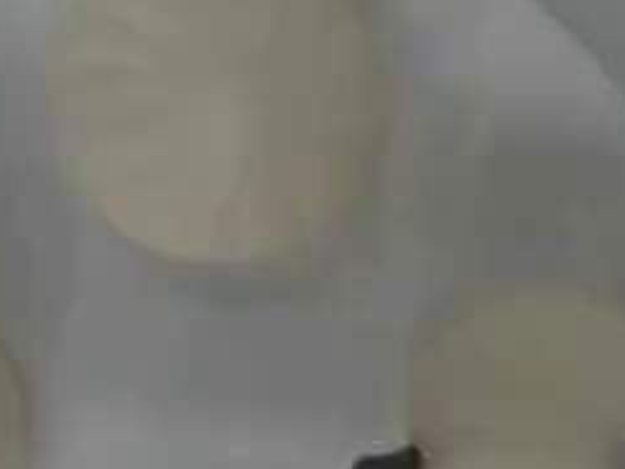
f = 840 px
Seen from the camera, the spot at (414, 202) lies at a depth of 233 millimetres.
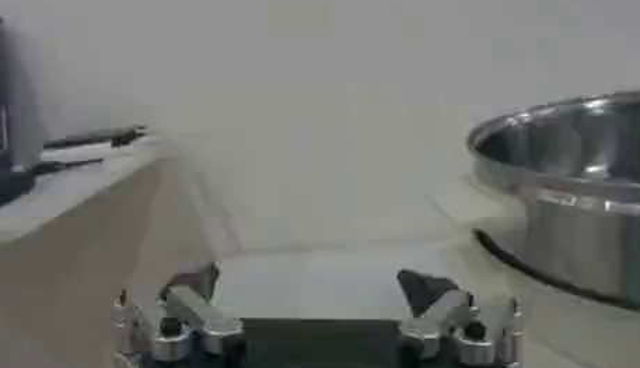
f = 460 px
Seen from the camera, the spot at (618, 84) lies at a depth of 631 millimetres.
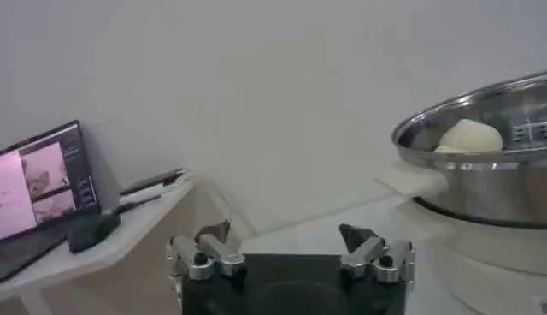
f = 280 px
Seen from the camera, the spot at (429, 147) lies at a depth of 432 millimetres.
